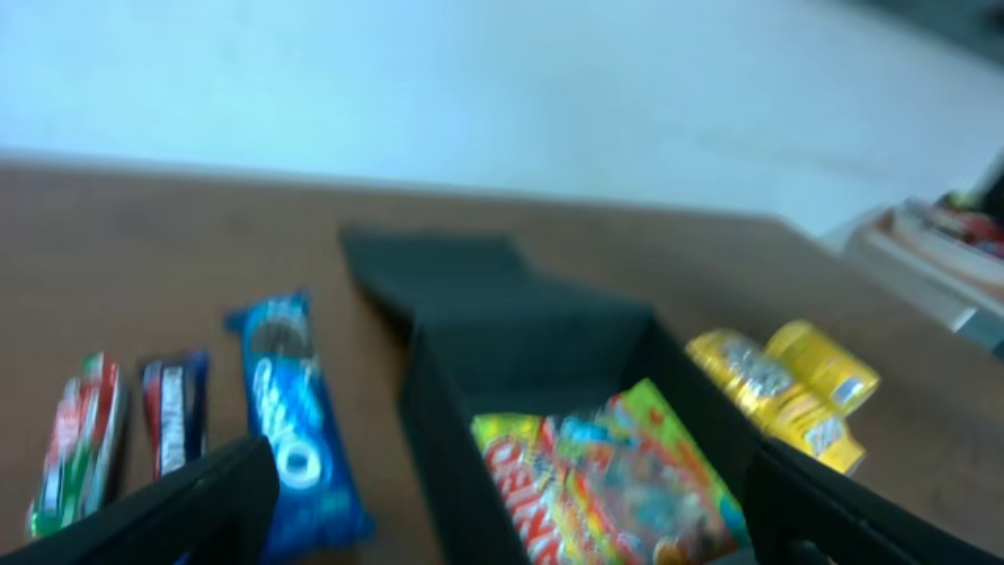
The estimated width of the yellow packet located at <827, 369> is 2.0 inches.
The yellow packet located at <827, 369> lies at roughly 18.9 inches from the camera.
